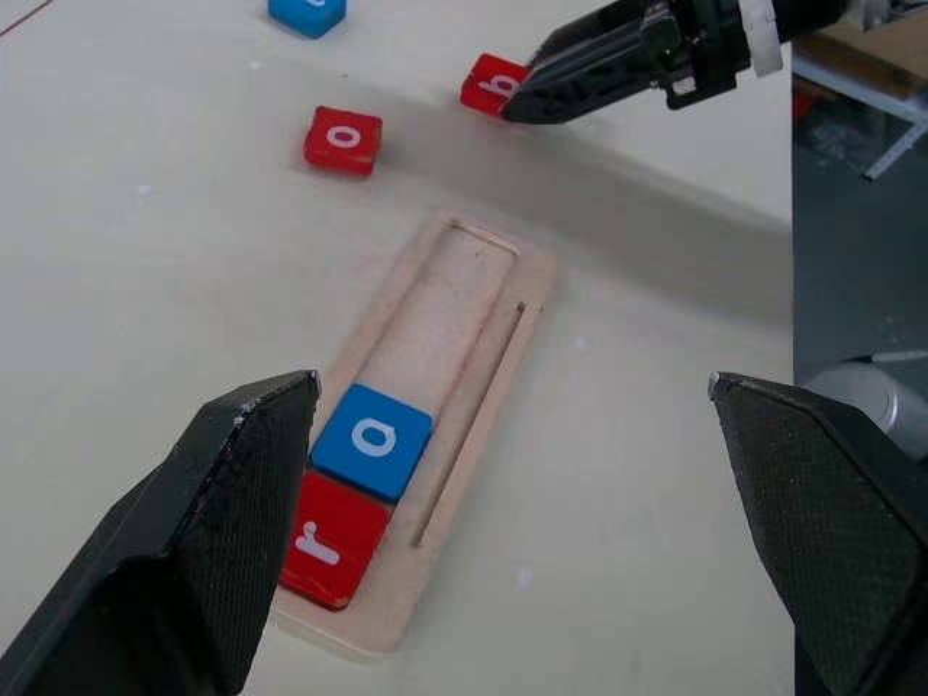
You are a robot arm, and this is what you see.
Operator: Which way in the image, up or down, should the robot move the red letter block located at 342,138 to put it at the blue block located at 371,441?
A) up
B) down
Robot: B)
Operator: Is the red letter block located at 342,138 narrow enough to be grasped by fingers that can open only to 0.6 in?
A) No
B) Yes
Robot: A)
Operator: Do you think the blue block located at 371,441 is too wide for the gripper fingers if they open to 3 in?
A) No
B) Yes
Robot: A)
